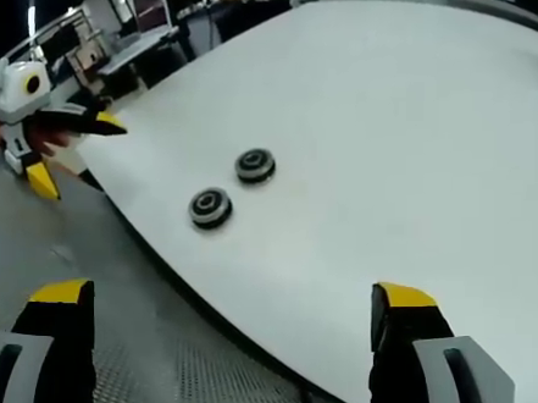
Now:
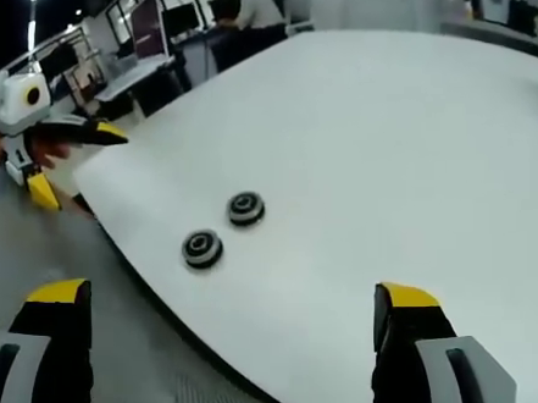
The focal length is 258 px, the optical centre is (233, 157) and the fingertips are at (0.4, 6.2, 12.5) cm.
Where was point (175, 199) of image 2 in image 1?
[178, 168]
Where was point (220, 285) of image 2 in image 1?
[228, 247]
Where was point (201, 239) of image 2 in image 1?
[209, 198]
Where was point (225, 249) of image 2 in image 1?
[234, 208]
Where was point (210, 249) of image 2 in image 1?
[218, 208]
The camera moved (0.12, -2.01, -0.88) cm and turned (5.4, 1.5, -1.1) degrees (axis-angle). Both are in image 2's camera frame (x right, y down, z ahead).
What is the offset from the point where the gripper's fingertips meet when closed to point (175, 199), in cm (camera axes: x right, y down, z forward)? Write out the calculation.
Match in image 1: (178, 168)
Lens distortion: small
Corrected for the turn = (178, 168) rotated by (-5.4, -1.5, 1.1) degrees = (170, 192)
Disparity in y = 192 - 199 = -7 px, too small to triangulate
Estimated depth ≈ 35.7 cm
Right of the camera ≈ -8.4 cm
Down from the camera ≈ 6.0 cm
From the fingertips = (right, down, depth) - fingertips = (-8.4, 6.0, 35.7) - (0.4, 6.2, 12.5) = (-8.8, -0.2, 23.2) cm
Between the fingers? no
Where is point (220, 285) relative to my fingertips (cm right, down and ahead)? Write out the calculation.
Match in image 1: (228, 247)
Lens distortion: too large to triangulate
Estimated depth ≈ 22.6 cm
Right of the camera ≈ -1.3 cm
Down from the camera ≈ 12.2 cm
From the fingertips = (right, down, depth) - fingertips = (-1.3, 12.2, 22.6) - (0.4, 6.2, 12.5) = (-1.7, 6.0, 10.1) cm
Between the fingers? no
